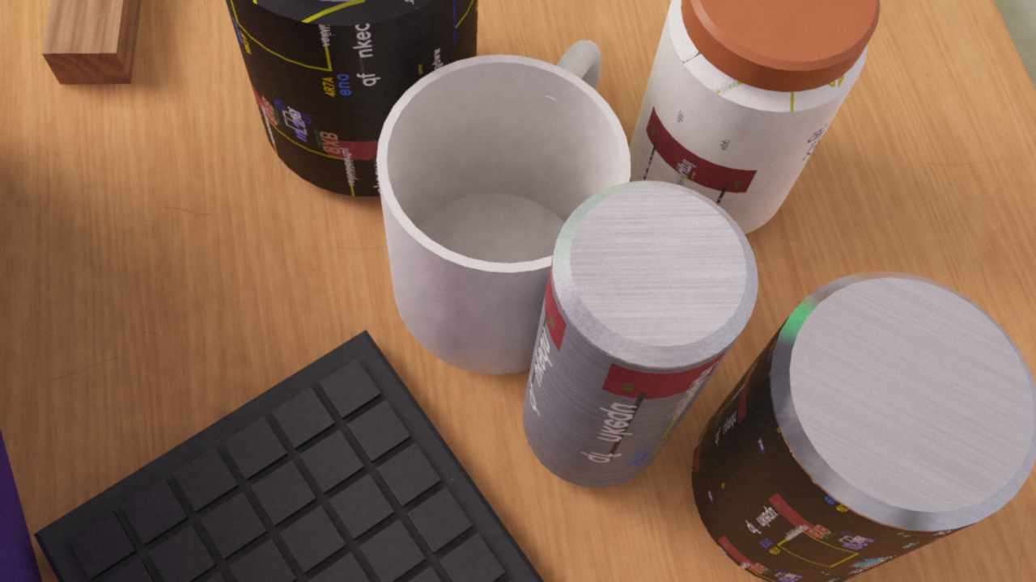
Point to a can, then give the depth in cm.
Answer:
(865,432), 26.7 cm

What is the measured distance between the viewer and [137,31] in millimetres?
439

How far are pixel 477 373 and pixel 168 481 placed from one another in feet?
0.38

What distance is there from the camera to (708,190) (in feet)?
1.23

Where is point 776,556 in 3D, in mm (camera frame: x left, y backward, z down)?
(-82, -324, 85)

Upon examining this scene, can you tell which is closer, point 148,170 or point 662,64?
point 662,64

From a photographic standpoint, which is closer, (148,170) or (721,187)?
(721,187)

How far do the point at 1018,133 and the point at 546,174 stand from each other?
0.22 meters

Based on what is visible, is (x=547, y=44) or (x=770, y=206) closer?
(x=770, y=206)

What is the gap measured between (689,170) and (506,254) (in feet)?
0.26

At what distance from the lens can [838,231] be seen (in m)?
0.42

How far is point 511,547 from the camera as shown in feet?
1.13

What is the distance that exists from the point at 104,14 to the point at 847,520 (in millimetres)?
343

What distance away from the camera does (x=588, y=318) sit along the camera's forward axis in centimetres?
25.1

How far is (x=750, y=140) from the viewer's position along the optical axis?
0.34 metres

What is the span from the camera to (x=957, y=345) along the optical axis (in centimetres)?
27.9

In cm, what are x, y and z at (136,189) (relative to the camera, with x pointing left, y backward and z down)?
(15.3, -40.8, -4.1)

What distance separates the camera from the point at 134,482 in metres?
0.35
